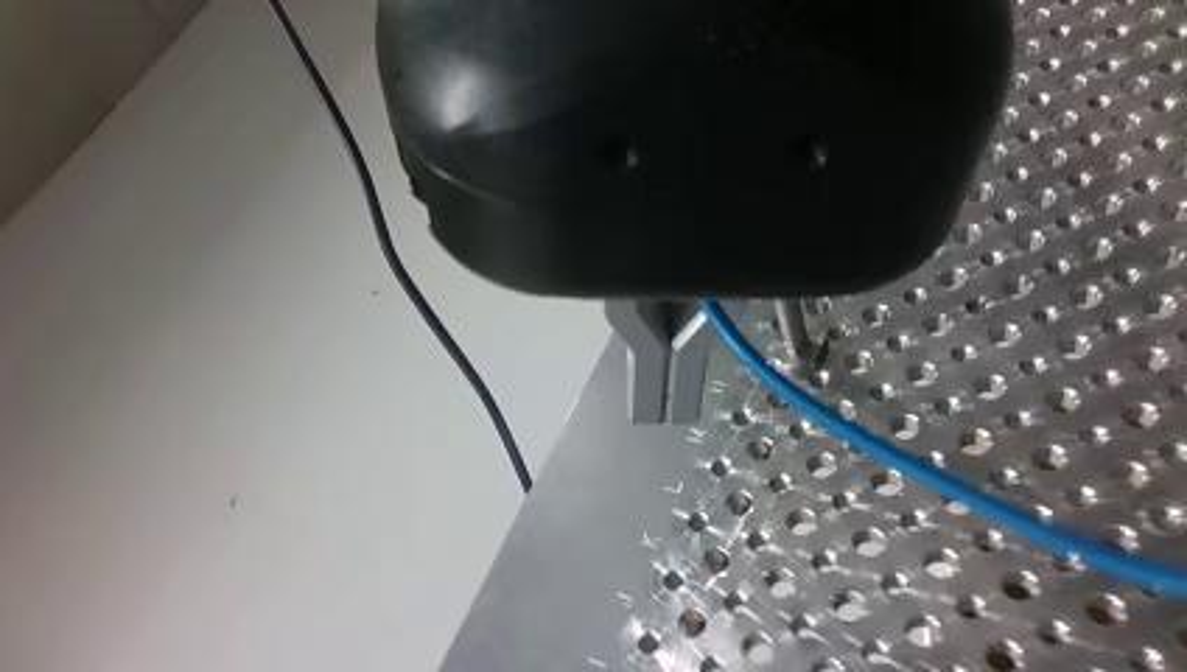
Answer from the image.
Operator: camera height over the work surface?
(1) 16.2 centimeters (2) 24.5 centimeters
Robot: (2) 24.5 centimeters
